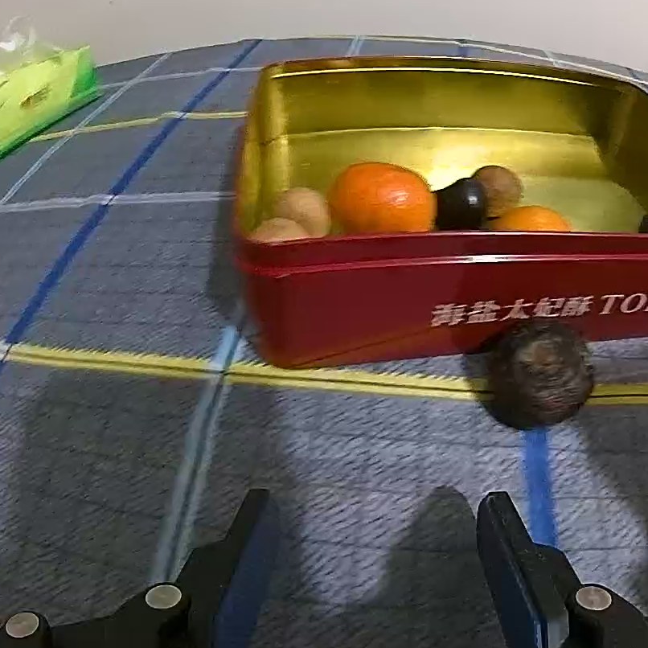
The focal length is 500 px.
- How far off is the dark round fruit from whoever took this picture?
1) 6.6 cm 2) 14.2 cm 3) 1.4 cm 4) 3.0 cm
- 2)
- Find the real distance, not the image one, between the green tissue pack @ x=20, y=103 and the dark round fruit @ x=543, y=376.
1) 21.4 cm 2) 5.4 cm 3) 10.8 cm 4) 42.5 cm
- 4)
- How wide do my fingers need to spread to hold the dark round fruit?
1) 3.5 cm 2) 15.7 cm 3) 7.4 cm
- 1)
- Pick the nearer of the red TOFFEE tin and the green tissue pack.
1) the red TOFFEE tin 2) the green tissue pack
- 1)
